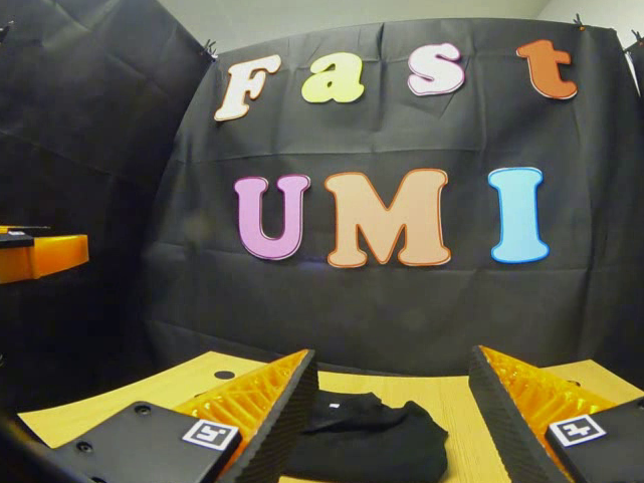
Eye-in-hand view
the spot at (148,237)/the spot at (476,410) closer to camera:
the spot at (476,410)
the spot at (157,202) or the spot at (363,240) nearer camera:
the spot at (363,240)
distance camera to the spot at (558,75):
76.6 cm
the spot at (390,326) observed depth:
91.1 cm
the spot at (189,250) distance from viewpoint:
118.2 cm
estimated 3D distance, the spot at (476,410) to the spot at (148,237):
131.8 cm
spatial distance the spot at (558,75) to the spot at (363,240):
92.2 cm
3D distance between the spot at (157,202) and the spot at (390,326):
105.0 cm
